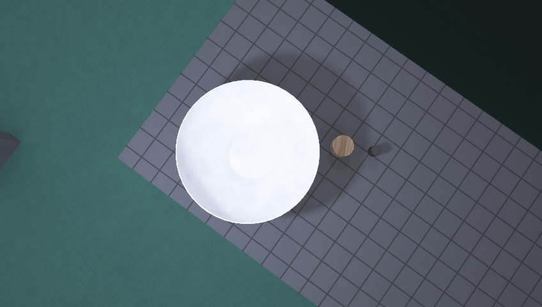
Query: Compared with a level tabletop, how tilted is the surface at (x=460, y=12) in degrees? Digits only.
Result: 90
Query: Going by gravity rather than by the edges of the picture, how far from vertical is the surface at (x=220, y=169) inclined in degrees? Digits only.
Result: 40
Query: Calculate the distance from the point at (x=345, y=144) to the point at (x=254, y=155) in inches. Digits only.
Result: 7.5
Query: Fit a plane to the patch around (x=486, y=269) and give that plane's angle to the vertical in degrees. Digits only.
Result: 90
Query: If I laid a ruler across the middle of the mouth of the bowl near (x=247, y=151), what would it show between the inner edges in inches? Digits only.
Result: 9.8
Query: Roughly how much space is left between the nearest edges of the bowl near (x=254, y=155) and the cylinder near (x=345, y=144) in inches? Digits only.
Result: 3.0
